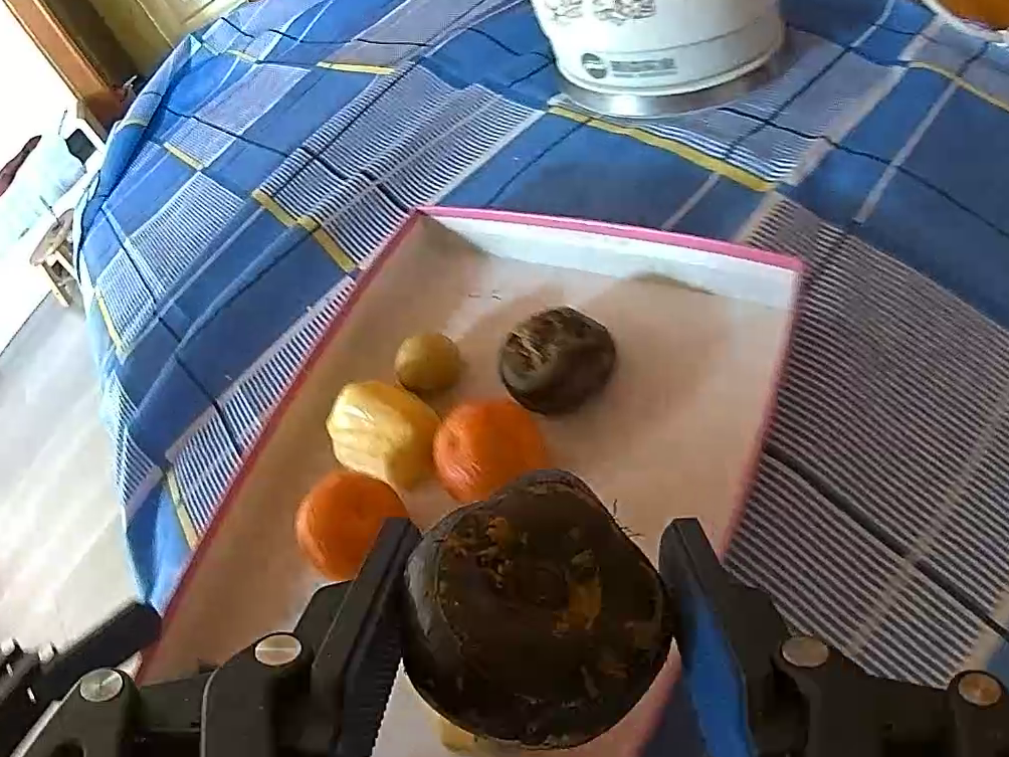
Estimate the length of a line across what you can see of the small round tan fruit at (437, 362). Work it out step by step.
Real size ≈ 2.7 cm
Endpoints: (395, 362), (460, 362)
Size in the image = 460 − 395 = 65 px
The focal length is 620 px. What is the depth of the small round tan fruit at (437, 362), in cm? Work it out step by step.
Distance from the camera = focal length × real size / size in the image = 620 × 2.7 / 65 = 25.8 cm
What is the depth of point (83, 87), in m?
1.80
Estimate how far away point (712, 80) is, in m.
0.31
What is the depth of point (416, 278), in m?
0.30
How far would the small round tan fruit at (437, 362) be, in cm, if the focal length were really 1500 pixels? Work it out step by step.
Distance from the camera = focal length × real size / size in the image = 1500 × 2.7 / 65 = 62.3 cm
